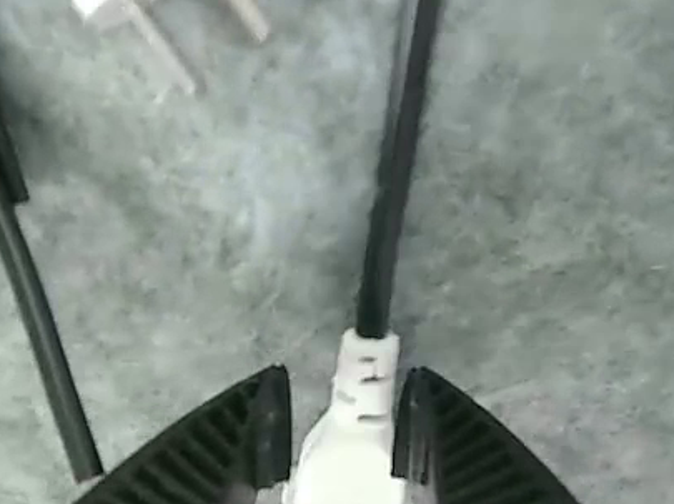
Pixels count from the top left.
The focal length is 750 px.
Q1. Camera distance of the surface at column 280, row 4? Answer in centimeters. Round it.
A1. 12cm

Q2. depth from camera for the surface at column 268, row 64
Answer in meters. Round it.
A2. 0.12m

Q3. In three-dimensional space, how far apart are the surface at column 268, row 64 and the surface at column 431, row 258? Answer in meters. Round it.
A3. 0.04m

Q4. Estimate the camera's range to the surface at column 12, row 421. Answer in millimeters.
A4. 149mm

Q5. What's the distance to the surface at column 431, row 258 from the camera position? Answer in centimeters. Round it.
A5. 14cm

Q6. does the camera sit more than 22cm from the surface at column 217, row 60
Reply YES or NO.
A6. NO

